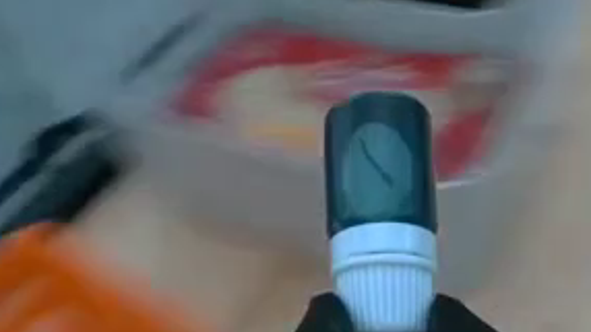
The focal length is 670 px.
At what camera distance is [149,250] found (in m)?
0.34

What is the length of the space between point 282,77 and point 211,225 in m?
0.09

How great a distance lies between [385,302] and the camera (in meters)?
0.10

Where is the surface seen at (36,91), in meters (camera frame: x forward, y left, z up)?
(2.026, 0.766, 0.218)

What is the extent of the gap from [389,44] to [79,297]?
0.20 meters

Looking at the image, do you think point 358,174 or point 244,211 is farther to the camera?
point 244,211

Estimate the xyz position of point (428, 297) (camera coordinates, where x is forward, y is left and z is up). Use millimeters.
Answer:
(98, -20, -20)

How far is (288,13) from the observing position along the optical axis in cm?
38.1

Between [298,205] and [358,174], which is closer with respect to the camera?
[358,174]

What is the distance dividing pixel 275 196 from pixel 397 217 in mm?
173

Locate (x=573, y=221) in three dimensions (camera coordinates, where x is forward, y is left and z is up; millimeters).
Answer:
(302, -128, -26)

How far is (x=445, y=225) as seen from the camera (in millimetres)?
240

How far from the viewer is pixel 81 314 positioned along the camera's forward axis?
0.29m

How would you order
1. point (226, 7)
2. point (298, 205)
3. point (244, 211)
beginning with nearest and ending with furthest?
point (298, 205)
point (244, 211)
point (226, 7)

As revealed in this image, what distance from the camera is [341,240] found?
98mm

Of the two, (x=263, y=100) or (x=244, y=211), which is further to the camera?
(x=263, y=100)

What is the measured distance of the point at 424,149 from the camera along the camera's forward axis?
0.342 ft

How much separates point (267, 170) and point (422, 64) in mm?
125

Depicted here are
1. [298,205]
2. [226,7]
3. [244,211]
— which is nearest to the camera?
[298,205]

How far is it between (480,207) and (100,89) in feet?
0.60

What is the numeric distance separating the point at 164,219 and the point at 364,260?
10.45 inches

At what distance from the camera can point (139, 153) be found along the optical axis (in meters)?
0.31

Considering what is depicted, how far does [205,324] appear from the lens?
30.1cm
